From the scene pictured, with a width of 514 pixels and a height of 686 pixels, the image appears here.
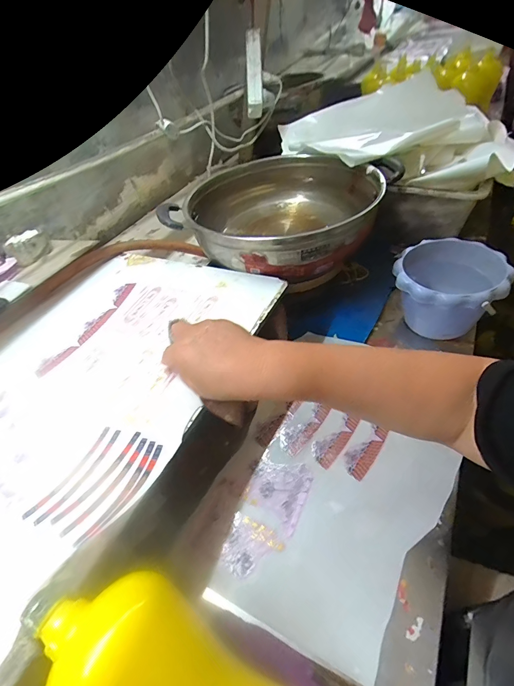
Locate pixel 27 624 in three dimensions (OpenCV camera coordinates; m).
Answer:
(-0.162, 0.199, 0.251)

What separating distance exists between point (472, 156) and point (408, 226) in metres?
0.249

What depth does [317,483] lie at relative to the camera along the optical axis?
1.473ft

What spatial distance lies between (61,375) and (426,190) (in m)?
0.710

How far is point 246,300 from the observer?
52.0cm

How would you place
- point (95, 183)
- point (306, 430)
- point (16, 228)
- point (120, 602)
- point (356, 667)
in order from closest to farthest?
1. point (120, 602)
2. point (356, 667)
3. point (306, 430)
4. point (16, 228)
5. point (95, 183)

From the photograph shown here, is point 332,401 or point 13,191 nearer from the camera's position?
point 332,401

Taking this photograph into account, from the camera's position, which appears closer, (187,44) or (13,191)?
(13,191)

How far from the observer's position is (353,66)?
4.635 ft

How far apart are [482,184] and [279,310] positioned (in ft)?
1.668

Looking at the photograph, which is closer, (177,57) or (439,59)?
(177,57)

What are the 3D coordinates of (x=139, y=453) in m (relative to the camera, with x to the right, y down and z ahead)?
(-0.122, 0.115, 0.369)

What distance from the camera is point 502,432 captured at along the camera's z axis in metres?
0.276

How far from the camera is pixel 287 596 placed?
37.2 cm

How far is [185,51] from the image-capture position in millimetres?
924

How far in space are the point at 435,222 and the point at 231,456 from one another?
625mm

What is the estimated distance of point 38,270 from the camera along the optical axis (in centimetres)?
67.9

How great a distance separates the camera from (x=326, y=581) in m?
0.378

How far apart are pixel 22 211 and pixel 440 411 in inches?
36.29

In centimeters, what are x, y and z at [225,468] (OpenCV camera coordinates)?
(-4.3, 17.2, 48.7)

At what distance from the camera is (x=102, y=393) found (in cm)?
44.1

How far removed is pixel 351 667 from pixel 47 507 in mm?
324

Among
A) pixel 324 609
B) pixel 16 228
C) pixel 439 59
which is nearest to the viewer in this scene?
pixel 324 609
